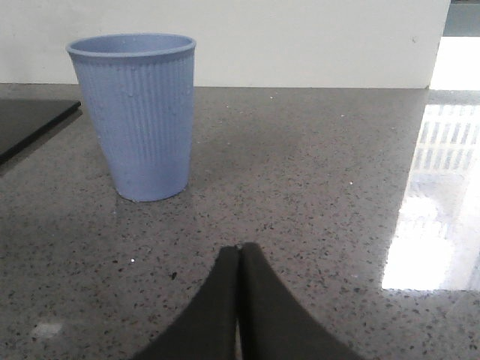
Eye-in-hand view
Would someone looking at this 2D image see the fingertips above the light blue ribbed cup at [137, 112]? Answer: Nope.
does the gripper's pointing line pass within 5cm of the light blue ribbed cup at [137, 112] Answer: Nope.
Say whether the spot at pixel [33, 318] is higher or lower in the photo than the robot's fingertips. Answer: Lower.
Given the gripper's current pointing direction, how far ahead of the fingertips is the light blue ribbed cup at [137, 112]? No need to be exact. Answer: 0.13m.
